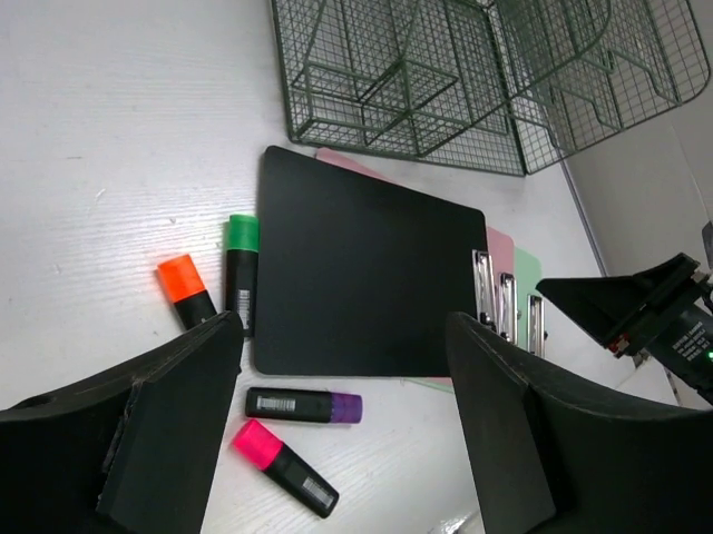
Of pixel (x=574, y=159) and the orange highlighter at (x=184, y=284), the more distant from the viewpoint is pixel (x=574, y=159).
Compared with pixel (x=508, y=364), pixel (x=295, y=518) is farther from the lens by 25.5 centimetres.
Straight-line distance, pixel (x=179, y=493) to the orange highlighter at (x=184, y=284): 25.3 centimetres.
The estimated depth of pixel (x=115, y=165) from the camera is 34.0 centimetres.
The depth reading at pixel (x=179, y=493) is 9.9 centimetres.
